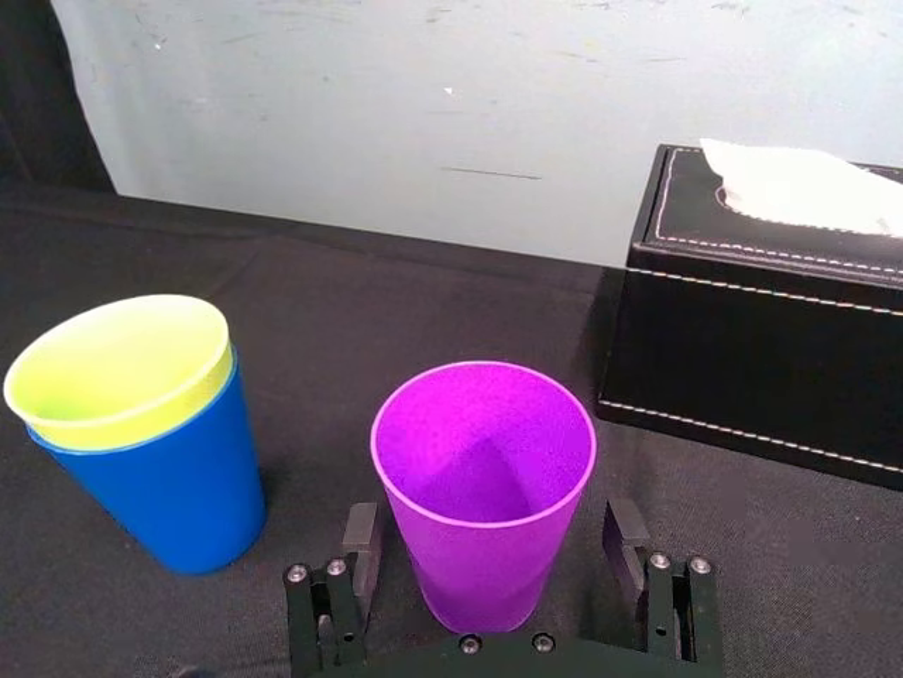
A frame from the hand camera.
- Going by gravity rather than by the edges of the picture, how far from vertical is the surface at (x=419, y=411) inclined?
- Around 7°
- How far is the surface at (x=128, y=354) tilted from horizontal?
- Around 82°
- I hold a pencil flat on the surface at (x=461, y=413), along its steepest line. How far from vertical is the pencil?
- Around 5°
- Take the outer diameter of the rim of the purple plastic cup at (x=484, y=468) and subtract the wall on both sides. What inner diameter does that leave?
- Around 6.0 centimetres
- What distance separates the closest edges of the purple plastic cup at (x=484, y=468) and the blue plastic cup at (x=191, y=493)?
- Around 5.0 centimetres
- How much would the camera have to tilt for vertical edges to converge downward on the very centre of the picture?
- Around 53°
